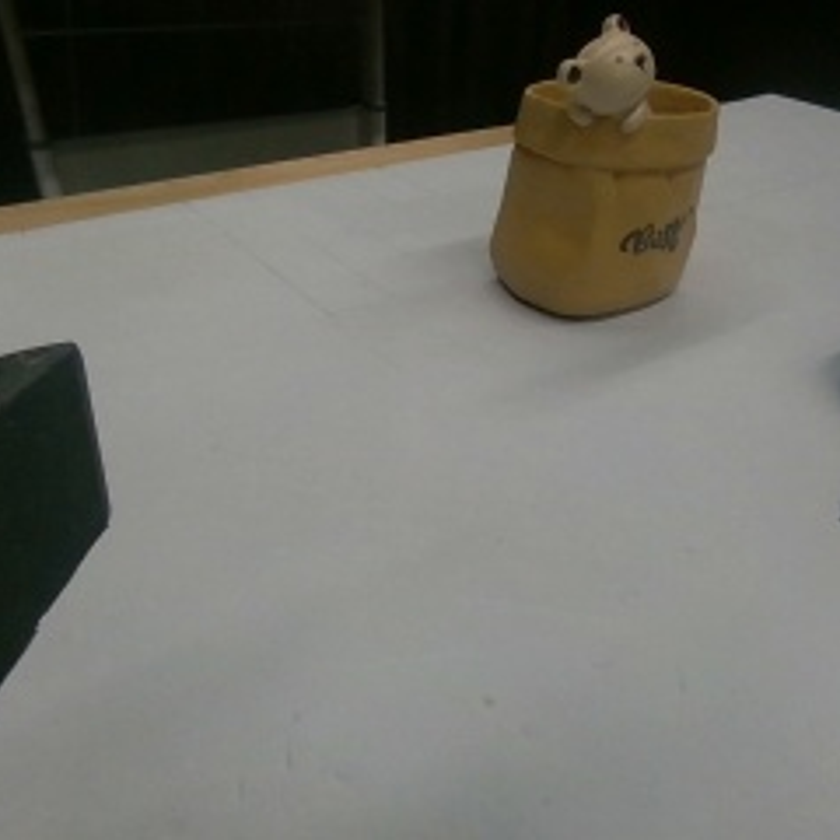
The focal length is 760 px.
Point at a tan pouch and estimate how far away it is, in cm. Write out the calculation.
Pixel: (596, 201)
Edges: (513, 148), (701, 190)
Span in the image = sqrt((701 - 513)**2 + (190 - 148)**2) = 193 px
Actual span ~ 7.5 cm
Distance = focal length * actual span / span in the image = 760 * 7.5 / 193 = 29.5 cm
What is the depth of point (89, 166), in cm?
156.9
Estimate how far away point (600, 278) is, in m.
0.29
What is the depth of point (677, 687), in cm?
16.5
